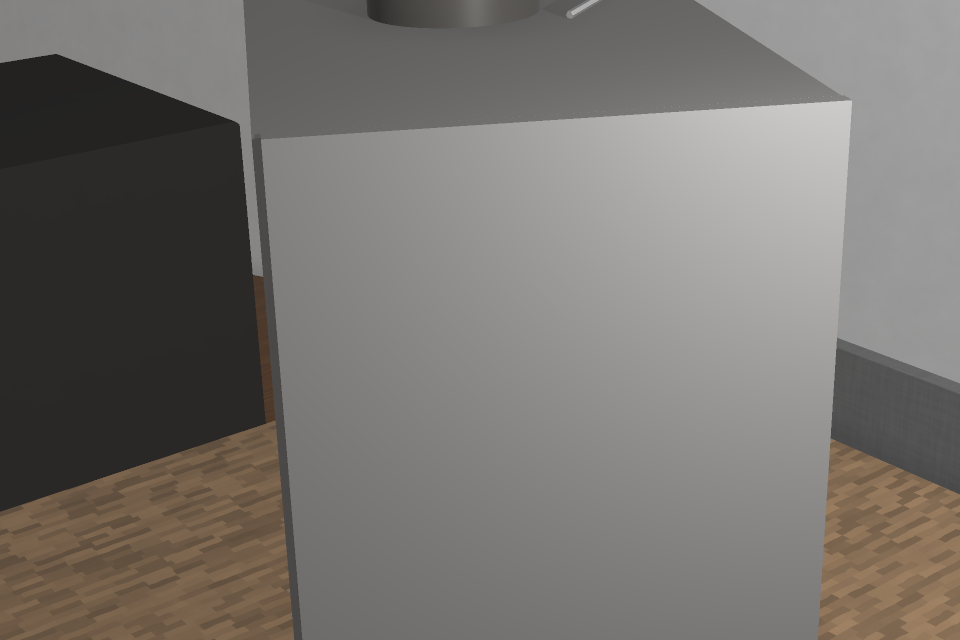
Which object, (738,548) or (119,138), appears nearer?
(738,548)

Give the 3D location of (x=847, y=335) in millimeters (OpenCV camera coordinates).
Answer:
(741, 31, 3137)

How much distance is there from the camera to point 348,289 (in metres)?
0.612

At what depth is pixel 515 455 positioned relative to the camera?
2.133 ft

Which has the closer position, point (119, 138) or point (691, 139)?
point (691, 139)

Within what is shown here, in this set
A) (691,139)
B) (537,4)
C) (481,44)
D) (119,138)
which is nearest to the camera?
(691,139)

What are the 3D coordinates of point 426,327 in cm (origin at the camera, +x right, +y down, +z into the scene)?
(-2.1, 0.3, 62.3)

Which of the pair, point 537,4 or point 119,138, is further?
point 119,138

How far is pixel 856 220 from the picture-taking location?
9.987ft

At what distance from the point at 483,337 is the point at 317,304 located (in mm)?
69

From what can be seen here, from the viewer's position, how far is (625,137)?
23.85 inches

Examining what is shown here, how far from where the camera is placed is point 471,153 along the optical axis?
599mm

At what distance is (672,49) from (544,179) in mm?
139

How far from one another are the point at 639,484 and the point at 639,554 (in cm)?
3.4

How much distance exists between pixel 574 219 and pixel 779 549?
18.5cm

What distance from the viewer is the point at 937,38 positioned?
2845mm

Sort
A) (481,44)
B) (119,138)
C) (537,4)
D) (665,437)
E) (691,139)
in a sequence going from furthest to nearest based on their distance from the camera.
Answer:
(119,138) > (537,4) > (481,44) > (665,437) > (691,139)

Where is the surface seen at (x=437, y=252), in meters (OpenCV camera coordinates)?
(-0.017, -0.027, 0.612)

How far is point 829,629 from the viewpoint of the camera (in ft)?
4.201

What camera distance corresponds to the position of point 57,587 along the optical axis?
137.4 cm

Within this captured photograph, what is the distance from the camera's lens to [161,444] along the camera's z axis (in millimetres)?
2068

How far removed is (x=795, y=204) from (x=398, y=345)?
0.170m

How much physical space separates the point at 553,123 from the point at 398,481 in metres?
0.163
